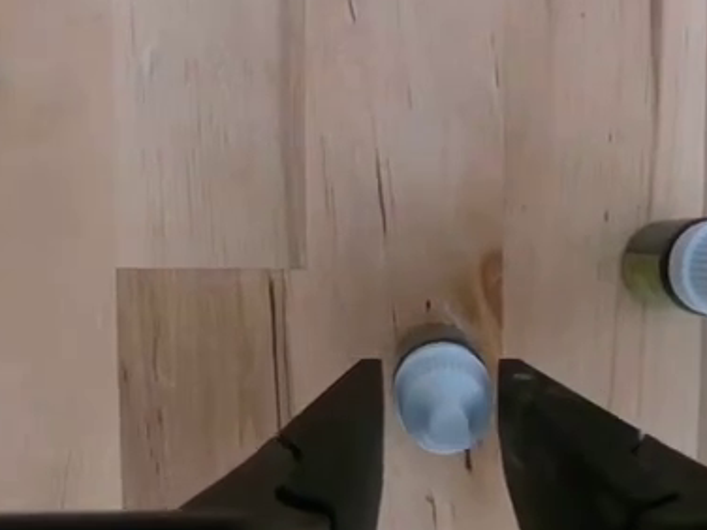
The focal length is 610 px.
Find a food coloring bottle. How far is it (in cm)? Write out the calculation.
Position in the image: (439, 395)
Opposite edges: (395, 389), (491, 389)
Size in the image = 491 − 395 = 96 px
Real size ≈ 1.6 cm
Depth = focal length × real size / size in the image = 610 × 1.6 / 96 = 10.2 cm
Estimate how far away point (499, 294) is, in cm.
13.6
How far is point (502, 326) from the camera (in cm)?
13.6
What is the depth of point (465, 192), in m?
0.135
